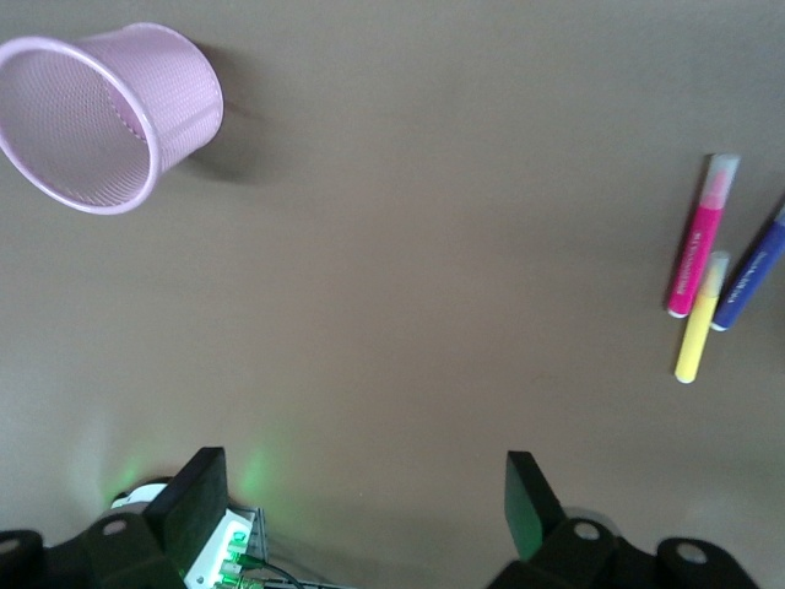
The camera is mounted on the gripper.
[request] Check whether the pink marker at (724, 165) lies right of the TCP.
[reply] Yes.
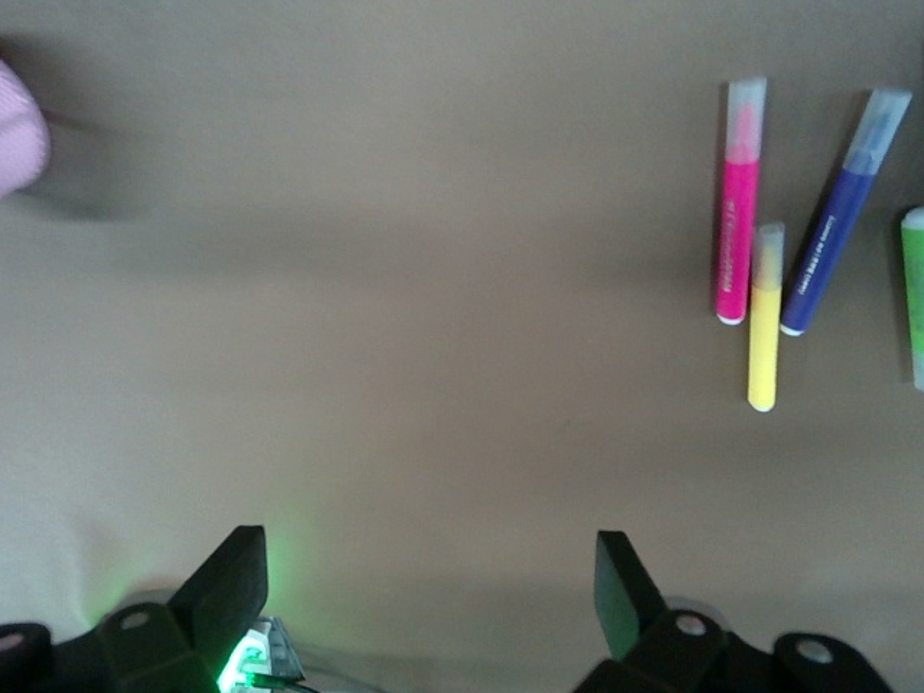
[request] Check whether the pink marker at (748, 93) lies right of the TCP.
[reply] Yes.
